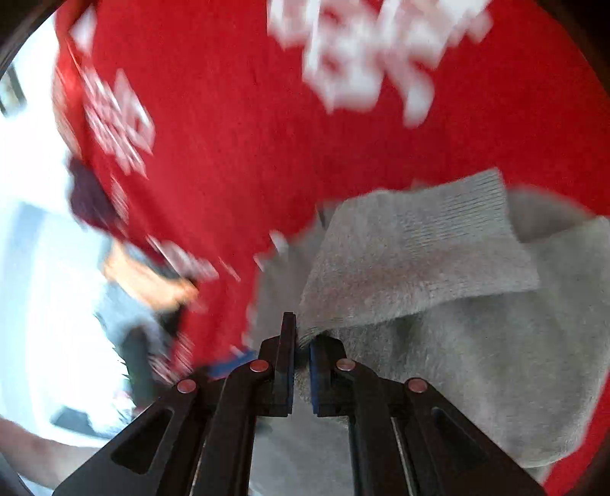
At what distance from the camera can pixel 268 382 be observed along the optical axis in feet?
0.240

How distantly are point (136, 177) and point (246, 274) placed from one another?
354mm

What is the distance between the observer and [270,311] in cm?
35.4

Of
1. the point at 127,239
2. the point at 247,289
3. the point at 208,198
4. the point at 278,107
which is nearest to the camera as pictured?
the point at 278,107

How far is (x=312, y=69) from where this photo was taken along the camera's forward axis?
15.3 cm

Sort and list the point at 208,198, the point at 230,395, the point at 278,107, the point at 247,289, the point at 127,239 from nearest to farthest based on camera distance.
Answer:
1. the point at 230,395
2. the point at 278,107
3. the point at 208,198
4. the point at 247,289
5. the point at 127,239

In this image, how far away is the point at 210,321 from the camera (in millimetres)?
687

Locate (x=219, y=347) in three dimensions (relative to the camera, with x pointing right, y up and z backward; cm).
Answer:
(-21.1, -23.0, -56.7)

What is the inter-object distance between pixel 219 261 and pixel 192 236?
11.6 cm

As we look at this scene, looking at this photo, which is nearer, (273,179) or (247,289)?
(273,179)

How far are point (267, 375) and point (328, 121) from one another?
0.218 metres

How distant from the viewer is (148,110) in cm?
24.5

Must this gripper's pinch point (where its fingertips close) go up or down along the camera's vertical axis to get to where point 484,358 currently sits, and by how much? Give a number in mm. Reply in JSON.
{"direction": "down", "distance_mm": 35}

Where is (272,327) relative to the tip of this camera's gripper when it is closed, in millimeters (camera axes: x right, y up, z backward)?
(-41, -63, -209)

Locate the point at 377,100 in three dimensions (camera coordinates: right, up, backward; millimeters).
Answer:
(68, 139, -162)

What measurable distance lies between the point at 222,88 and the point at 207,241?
17.01 inches

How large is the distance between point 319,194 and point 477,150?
0.203 metres

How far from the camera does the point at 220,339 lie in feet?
1.885

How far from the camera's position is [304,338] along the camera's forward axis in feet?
0.335

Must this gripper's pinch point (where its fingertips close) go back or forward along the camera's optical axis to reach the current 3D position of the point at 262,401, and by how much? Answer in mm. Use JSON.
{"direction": "back", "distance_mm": 64}

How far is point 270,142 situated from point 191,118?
0.121m

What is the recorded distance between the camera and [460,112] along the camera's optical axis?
0.447ft

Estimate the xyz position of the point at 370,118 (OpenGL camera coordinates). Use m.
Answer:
(0.065, 0.131, -0.181)

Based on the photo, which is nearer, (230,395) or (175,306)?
(230,395)

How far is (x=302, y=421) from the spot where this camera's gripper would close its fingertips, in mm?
177

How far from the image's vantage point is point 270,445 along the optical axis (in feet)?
0.823

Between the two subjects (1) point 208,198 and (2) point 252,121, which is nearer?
(2) point 252,121
